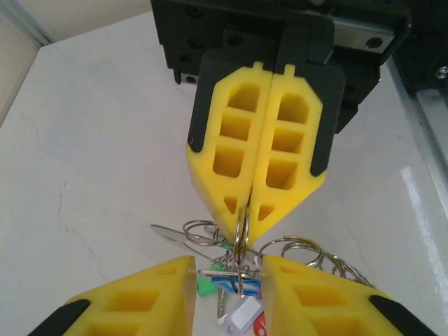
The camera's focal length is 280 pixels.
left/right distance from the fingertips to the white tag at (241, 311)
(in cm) 1.5 right
